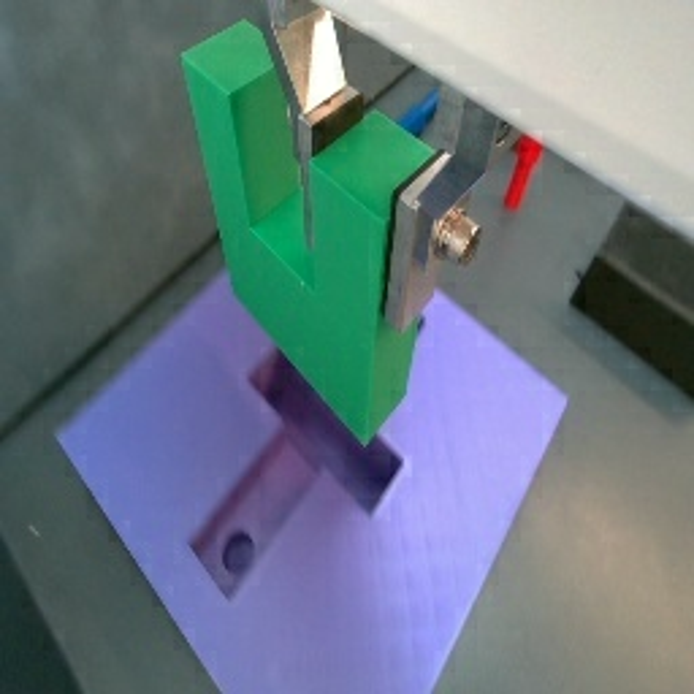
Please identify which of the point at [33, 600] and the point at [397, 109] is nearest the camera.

the point at [33, 600]

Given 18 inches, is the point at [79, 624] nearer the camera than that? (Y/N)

Y

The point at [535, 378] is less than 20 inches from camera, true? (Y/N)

Y

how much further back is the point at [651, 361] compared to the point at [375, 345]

7.8 inches

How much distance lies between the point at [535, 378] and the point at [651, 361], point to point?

5.8 inches

